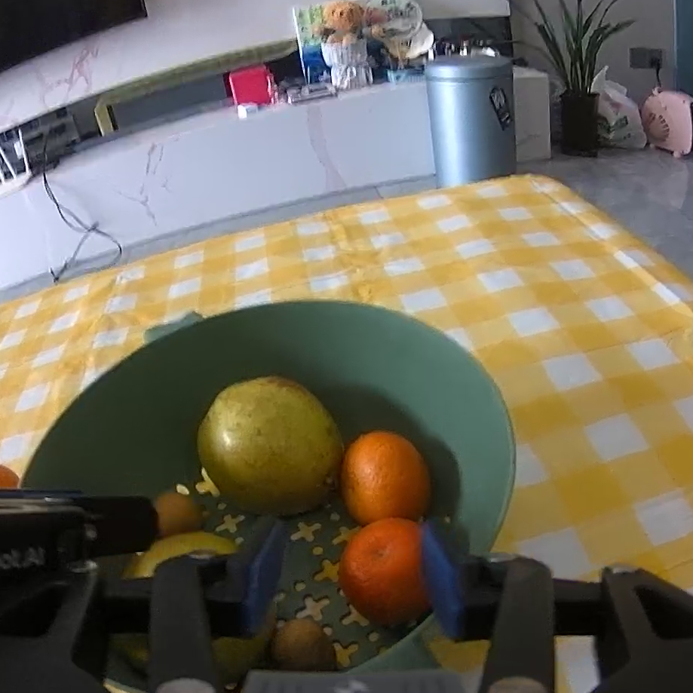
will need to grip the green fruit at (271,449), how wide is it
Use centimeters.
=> 6.8cm
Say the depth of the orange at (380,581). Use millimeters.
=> 206mm
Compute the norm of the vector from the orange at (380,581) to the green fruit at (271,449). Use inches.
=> 3.0in
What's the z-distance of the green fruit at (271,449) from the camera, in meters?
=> 0.244m
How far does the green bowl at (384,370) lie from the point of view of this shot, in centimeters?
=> 27.1cm
